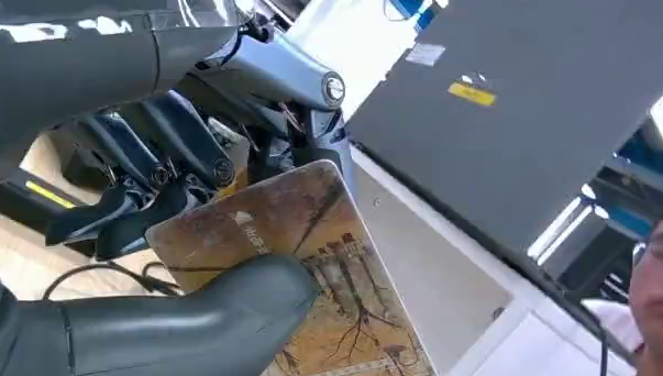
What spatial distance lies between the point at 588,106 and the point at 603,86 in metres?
0.020

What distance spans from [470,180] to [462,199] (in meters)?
0.020

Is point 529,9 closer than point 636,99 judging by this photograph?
No

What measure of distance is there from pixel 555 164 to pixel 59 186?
0.521m

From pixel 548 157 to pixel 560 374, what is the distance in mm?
189

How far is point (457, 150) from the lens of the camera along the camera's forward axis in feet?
1.583

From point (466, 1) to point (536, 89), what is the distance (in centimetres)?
21.8

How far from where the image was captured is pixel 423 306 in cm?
66.0

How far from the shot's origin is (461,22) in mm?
593

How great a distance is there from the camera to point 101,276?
0.452 metres

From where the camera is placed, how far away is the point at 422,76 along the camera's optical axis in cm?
59.4

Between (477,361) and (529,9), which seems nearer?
(477,361)

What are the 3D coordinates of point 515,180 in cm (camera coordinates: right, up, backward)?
(15.8, 0.6, -41.5)

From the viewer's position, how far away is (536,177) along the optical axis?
40.1 centimetres

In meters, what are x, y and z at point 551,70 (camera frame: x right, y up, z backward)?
(0.206, 0.110, -0.451)

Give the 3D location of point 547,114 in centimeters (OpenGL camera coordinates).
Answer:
(19.1, 6.5, -42.8)

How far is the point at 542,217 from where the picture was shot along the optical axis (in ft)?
1.239

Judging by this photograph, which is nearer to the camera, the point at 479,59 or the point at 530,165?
the point at 530,165

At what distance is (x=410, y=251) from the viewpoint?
721 millimetres

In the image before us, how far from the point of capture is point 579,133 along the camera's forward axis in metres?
0.393

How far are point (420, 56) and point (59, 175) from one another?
0.477m
